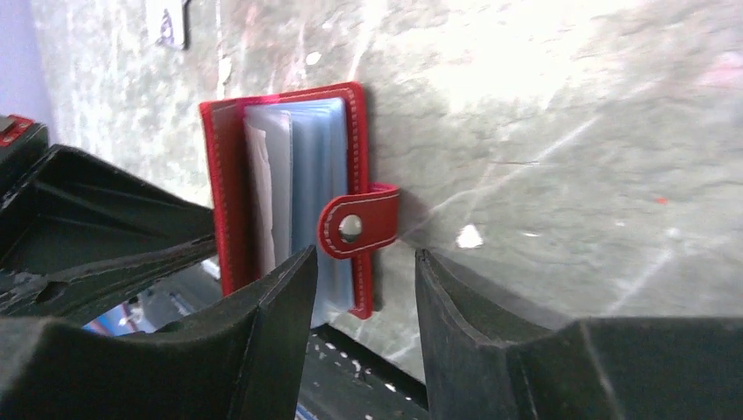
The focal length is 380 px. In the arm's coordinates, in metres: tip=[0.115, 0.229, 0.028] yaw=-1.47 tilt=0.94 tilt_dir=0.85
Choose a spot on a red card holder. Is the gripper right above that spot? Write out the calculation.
Red card holder: at (370, 203)
Spot straight below the gripper: (363, 255)
Gap right in the picture ~ 0.004 m
Gap up in the picture ~ 0.023 m
Picture right, in the arm's axes = (cos(yaw), sin(yaw)) = (cos(-1.47), sin(-1.47)) = (0.101, -0.995)
Picture up, in the arm's axes = (-sin(yaw), cos(yaw)) = (0.995, 0.101)
Move = gap right * picture right + gap up * picture up = 0.004 * (0.101, -0.995) + 0.023 * (0.995, 0.101) = (0.023, -0.002) m
Goal = tip + move = (0.115, 0.229) + (0.023, -0.002) = (0.138, 0.227) m
Distance to move = sqrt(0.023**2 + (-0.002)**2) = 0.023 m
Lined up (within 0.02 m)? 0.023 >= 0.02, so no
